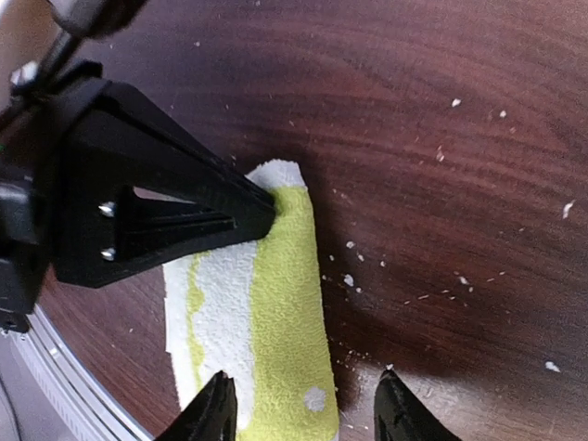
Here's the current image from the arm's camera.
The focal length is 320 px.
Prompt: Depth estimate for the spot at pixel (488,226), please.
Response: 4.4 in

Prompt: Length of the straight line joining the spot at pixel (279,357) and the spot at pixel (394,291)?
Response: 2.2 in

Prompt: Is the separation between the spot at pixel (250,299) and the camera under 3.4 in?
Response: no

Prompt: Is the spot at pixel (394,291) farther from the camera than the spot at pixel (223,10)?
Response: no

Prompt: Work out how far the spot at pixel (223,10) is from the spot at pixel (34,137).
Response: 6.3 in

